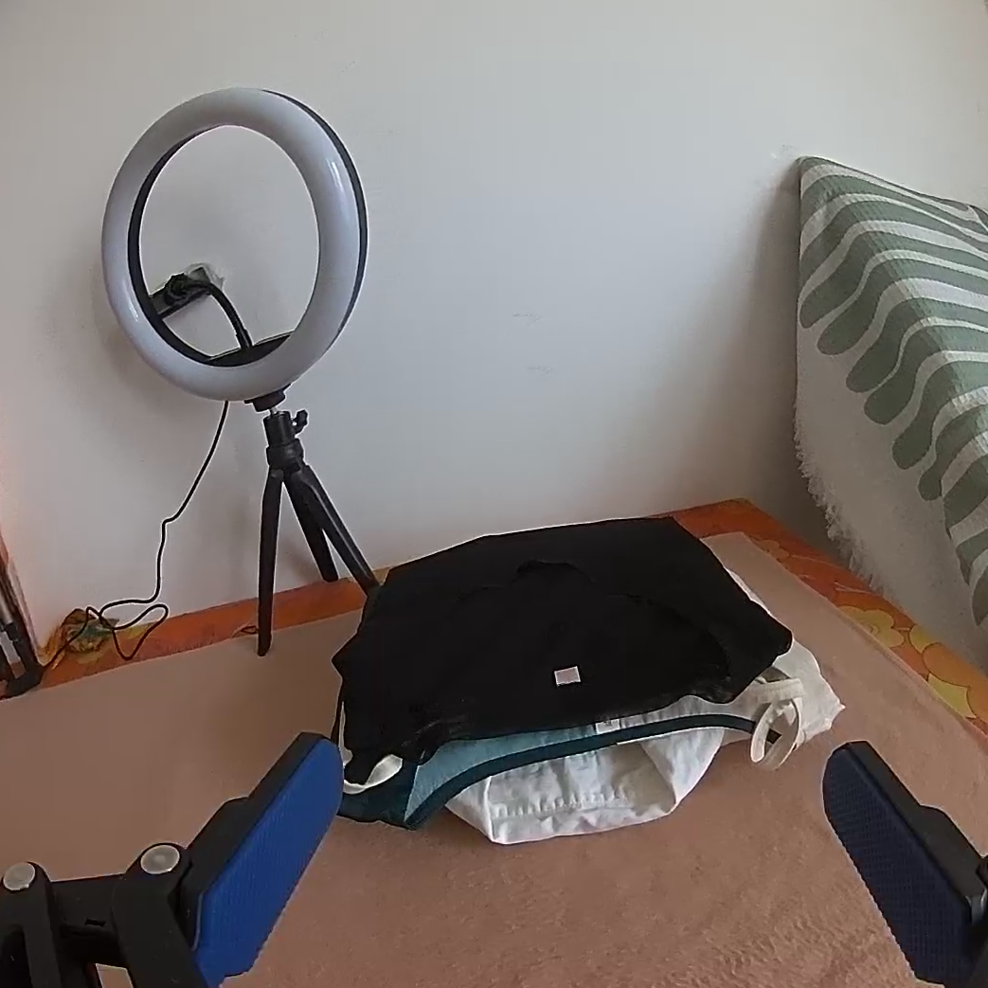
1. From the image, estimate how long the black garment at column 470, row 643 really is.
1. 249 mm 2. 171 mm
1.
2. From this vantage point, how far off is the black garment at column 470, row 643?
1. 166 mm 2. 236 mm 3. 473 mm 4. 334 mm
4.
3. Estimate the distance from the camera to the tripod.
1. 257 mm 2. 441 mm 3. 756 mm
2.
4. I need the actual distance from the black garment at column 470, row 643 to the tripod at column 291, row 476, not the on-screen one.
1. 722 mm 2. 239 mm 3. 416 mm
2.
